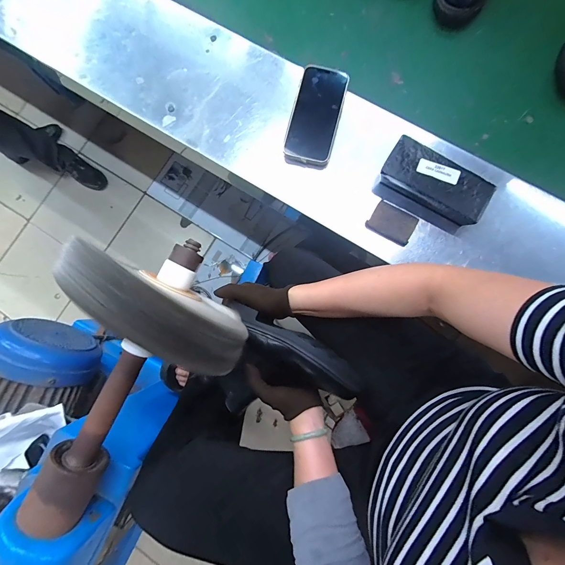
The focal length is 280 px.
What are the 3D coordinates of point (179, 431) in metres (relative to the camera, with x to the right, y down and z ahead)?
(-0.188, 0.271, 0.512)

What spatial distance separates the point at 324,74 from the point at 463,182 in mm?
286

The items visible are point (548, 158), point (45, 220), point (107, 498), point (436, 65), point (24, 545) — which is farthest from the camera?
point (45, 220)

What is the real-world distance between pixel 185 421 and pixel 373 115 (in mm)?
654

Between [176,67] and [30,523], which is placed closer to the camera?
[30,523]

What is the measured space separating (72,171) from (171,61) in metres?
1.068

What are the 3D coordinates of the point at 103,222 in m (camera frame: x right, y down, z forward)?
(-0.818, -0.274, 1.286)

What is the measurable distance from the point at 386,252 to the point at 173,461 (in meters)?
0.443

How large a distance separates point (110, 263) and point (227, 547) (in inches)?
15.09

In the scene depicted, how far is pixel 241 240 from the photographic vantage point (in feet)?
4.053

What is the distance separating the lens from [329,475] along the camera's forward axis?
388 millimetres

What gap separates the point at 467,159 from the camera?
46.0cm

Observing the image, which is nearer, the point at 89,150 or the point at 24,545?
the point at 24,545

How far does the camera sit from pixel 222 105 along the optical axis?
50.6 cm

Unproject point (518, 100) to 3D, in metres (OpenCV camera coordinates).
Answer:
(0.405, -0.311, 0.482)

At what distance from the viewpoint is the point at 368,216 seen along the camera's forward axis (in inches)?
18.44

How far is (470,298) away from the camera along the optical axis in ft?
0.998

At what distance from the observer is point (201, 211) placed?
1.265 metres

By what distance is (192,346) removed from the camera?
305 mm

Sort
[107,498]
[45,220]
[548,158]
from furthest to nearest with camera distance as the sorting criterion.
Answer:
[45,220]
[548,158]
[107,498]

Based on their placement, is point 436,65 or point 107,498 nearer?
point 107,498

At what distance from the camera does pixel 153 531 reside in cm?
34.9

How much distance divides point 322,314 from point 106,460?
0.369 m
